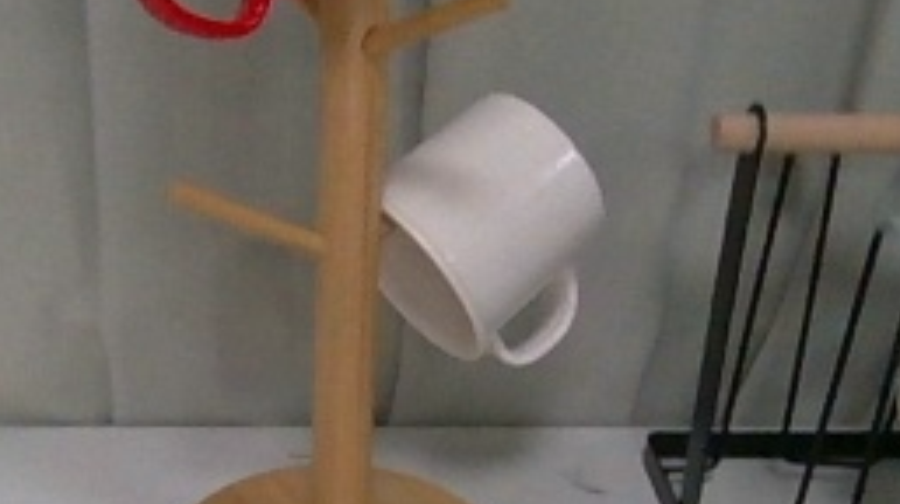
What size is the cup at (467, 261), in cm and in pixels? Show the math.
Physical size ≈ 8.5 cm
Opposite edges: (408, 321), (577, 152)
Size in the image = √((577 − 408)² + (321 − 152)²) = 239 px
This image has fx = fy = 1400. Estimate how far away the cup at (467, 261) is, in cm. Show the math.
Depth = focal length × physical size / size in the image = 1400 × 8.5 / 239 = 49.8 cm
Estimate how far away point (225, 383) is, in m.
0.614
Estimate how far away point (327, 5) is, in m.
0.419
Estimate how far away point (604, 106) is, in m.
0.531
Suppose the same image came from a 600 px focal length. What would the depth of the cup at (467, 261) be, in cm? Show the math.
Depth = focal length × physical size / size in the image = 600 × 8.5 / 239 = 21.3 cm
